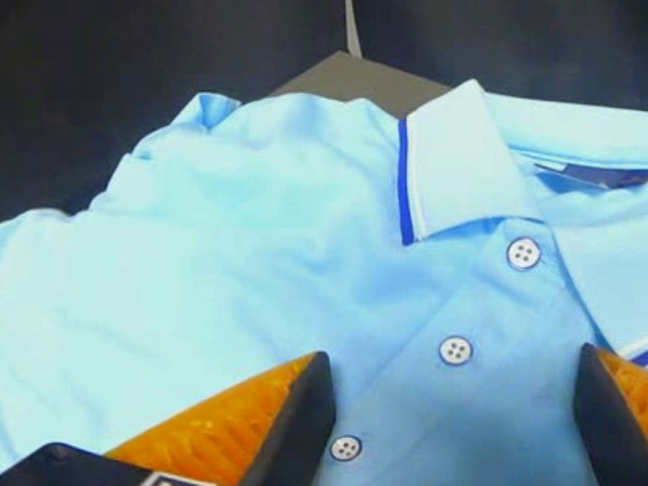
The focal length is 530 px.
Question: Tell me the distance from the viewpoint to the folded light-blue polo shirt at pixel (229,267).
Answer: 20.5 centimetres

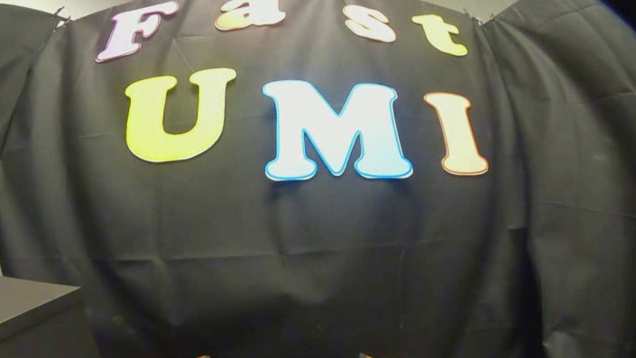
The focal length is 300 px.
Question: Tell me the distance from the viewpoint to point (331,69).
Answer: 78.9 centimetres

